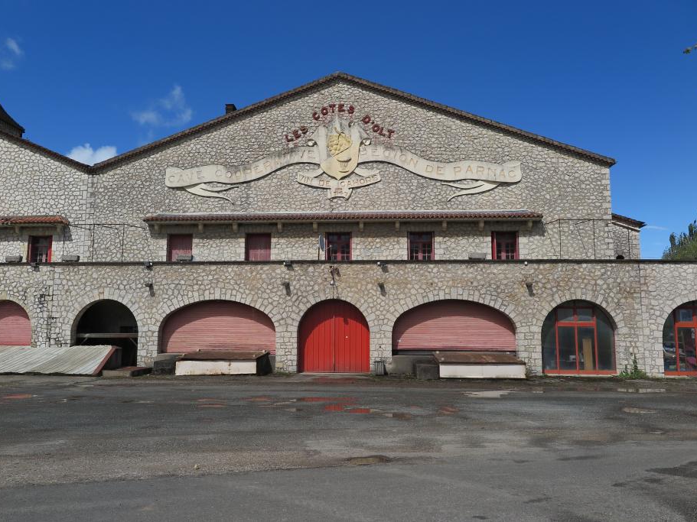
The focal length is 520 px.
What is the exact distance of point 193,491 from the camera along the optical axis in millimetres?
5474

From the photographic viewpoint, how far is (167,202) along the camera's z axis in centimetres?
2252

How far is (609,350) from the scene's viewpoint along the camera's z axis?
18.7 m

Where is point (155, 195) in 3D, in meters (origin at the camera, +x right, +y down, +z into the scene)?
(-8.51, -2.91, 22.63)

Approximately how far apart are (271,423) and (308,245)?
13.0 meters

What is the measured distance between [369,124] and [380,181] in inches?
104

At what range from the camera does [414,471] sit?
6.27 m

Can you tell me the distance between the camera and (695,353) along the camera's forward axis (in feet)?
61.0

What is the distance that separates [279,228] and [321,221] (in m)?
1.80

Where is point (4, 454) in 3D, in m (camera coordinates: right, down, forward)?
(-4.71, 2.65, 6.99)

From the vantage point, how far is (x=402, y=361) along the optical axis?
18.8 metres

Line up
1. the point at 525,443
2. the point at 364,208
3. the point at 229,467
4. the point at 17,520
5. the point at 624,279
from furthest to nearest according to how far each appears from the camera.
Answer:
the point at 364,208, the point at 624,279, the point at 525,443, the point at 229,467, the point at 17,520

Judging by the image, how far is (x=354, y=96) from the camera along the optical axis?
75.4ft

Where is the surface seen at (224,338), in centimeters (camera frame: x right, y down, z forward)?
(-478, 300, 1981)

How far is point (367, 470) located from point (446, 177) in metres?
17.3

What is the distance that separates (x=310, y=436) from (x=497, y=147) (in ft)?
57.6

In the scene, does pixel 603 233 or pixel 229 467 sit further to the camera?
pixel 603 233

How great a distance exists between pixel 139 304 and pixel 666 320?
19.4 metres

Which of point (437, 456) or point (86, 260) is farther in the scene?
point (86, 260)

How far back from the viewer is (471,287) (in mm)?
18993

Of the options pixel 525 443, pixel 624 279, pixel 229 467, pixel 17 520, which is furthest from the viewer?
pixel 624 279

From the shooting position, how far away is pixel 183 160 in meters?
22.9

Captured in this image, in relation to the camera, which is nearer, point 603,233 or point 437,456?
point 437,456
